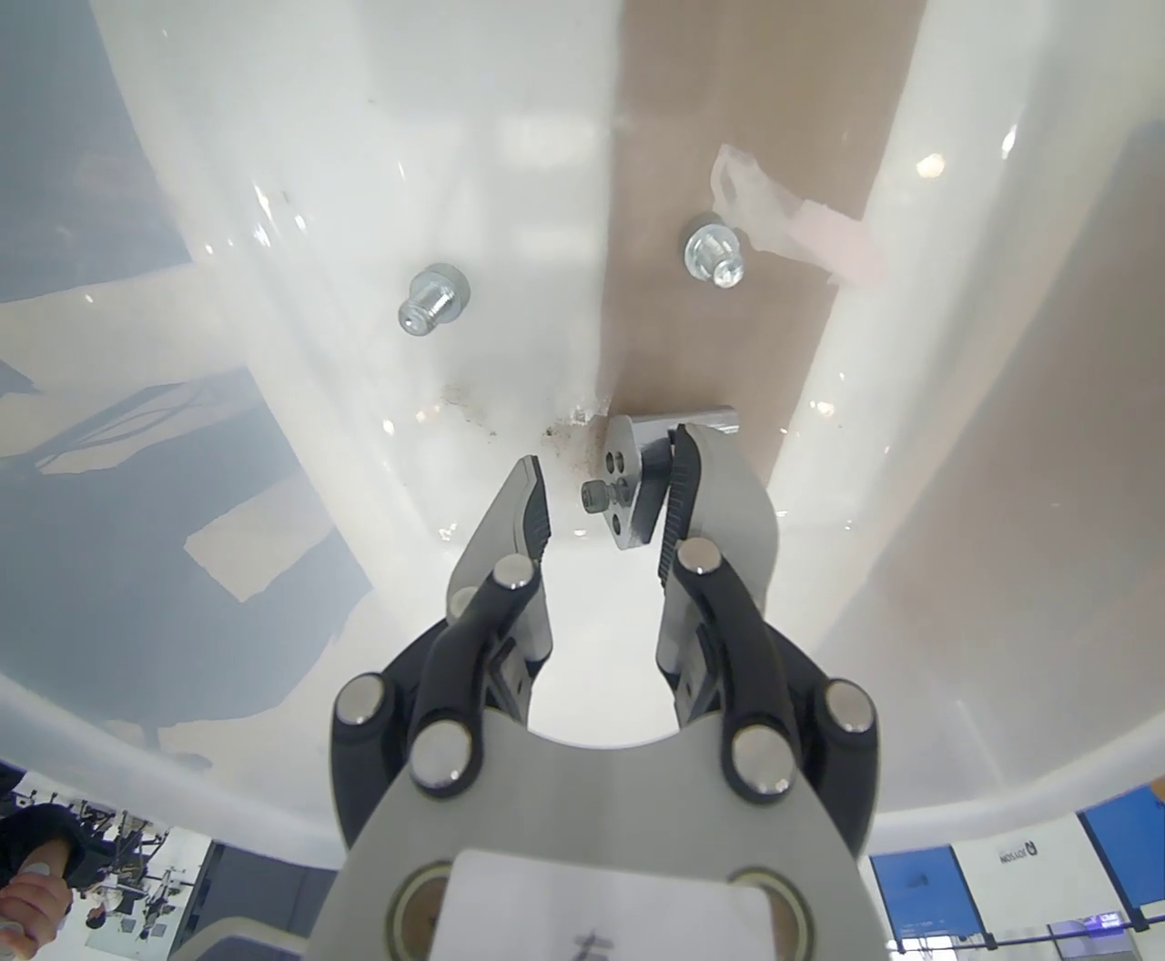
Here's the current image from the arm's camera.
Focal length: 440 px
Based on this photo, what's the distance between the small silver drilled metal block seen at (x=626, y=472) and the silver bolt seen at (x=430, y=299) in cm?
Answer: approx. 6.7cm
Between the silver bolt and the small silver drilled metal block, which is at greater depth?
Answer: the small silver drilled metal block
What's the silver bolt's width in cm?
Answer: approx. 1.2cm
